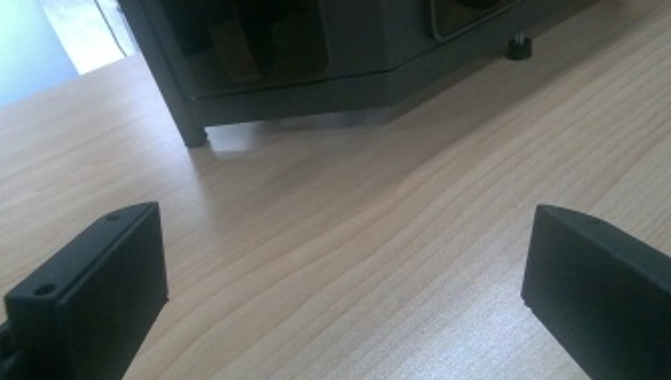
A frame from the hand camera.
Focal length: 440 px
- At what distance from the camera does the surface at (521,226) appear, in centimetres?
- 16.5 cm
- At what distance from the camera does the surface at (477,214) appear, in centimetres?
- 17.6 cm
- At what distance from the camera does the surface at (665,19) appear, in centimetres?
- 28.6 cm
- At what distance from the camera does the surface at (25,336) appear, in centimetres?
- 6.0 cm
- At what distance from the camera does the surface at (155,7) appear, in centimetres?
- 20.5 cm
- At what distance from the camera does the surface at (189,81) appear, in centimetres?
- 23.0 cm
